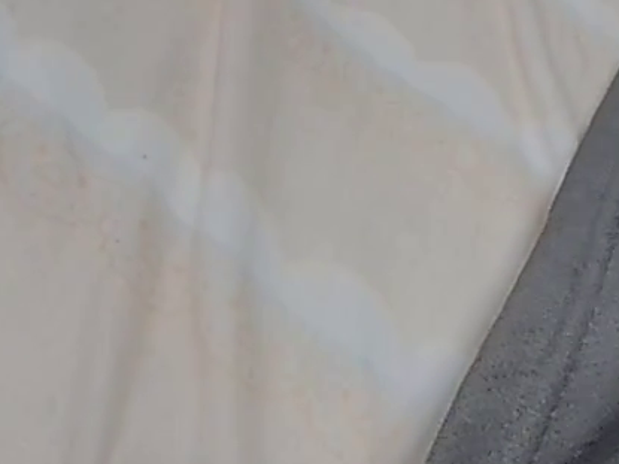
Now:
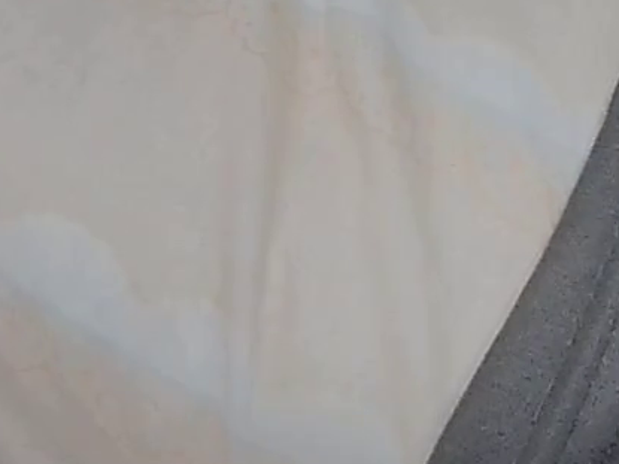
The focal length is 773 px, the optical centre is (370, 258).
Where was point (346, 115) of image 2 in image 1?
[196, 336]
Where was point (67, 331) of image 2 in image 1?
out of view
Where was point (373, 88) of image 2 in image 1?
[225, 311]
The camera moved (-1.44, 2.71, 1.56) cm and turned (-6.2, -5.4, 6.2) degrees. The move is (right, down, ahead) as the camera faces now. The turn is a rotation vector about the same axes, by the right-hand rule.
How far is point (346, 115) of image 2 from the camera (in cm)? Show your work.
Match in image 1: (196, 336)
Lens distortion: small
Without the rotation = (196, 336) rotated by (6.2, 5.4, -6.2) degrees = (277, 266)
Parallax in y = 266 − 115 = 151 px
Pixels from centre = 266 − 258 = 8 px
Depth = (focal length × move down − pixels from centre × move ahead) ÷ parallax = (773 × 2.71 − 8 × 1.56) ÷ 151 = (2094.83 − 12.48) ÷ 151 = 2082.35 ÷ 151 = 13.8 cm
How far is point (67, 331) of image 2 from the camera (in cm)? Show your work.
Match in image 1: out of view, so can't triangulate
Estimated depth ≈ 12.0 cm
